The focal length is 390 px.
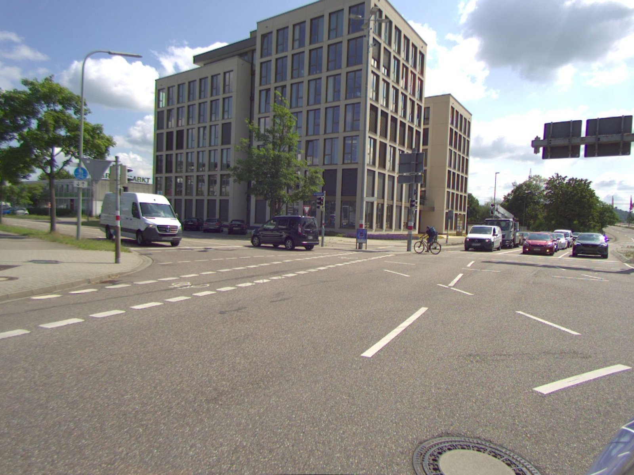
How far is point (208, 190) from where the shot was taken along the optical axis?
191 ft

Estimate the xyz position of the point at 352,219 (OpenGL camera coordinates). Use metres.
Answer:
(4.07, 1.93, -44.36)

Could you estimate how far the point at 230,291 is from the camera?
823 centimetres

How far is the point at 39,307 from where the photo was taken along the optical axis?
20.5 ft

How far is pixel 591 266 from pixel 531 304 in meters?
10.9

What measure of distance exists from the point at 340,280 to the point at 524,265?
9.77m

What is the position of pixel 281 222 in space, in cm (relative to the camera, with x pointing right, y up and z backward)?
(-198, 80, -2164)

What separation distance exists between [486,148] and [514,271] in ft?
216

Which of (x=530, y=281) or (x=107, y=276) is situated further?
(x=530, y=281)

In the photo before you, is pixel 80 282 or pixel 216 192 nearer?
pixel 80 282

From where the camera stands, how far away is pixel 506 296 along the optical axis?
28.1ft

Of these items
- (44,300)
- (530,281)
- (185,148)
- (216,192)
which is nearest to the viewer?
(44,300)

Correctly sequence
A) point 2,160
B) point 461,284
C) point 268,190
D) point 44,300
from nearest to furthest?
point 44,300 < point 461,284 < point 2,160 < point 268,190

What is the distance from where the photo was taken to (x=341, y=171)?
146 ft

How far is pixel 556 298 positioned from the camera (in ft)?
27.8

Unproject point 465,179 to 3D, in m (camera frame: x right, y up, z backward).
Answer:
(28.54, 10.73, -75.30)

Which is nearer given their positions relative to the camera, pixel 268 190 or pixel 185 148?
pixel 268 190

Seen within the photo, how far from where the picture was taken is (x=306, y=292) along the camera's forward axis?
830 cm

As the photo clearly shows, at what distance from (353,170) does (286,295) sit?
121ft

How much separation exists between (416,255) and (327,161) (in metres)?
29.4

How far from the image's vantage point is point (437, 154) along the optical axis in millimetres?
66915

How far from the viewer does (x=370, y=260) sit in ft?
52.0

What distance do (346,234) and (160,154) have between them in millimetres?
39881
